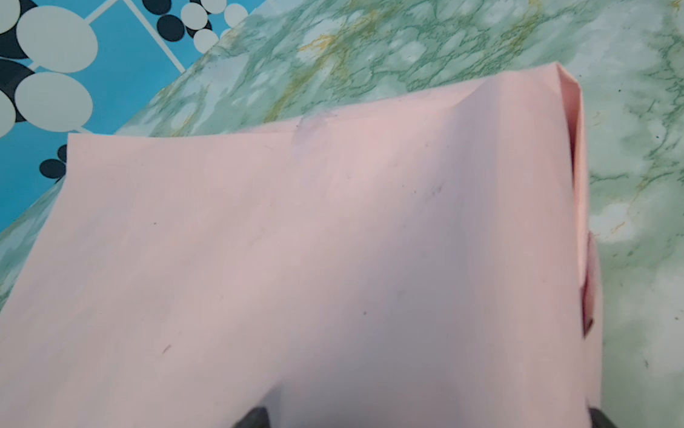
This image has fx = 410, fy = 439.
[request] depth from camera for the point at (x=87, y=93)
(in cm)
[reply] 45.8
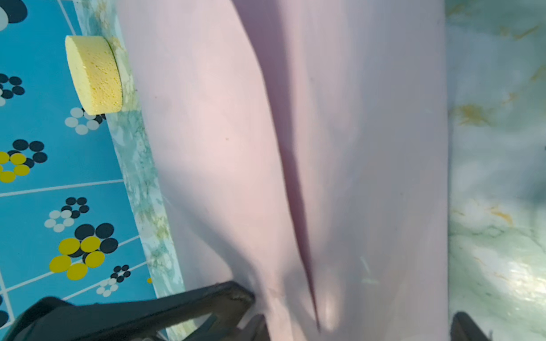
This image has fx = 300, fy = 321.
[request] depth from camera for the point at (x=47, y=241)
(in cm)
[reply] 65.6
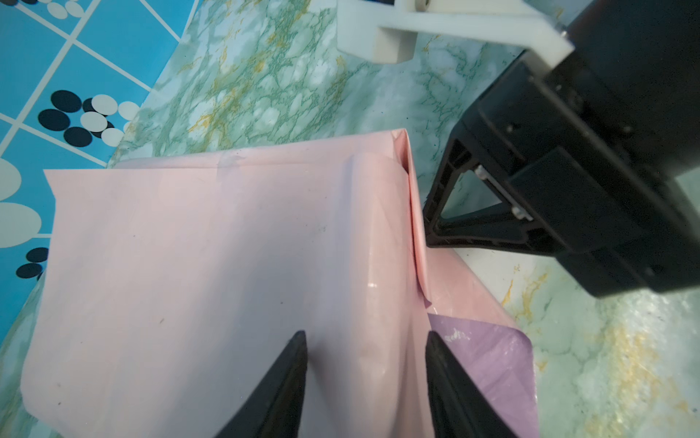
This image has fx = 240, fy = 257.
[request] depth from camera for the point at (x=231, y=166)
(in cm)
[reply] 12.7
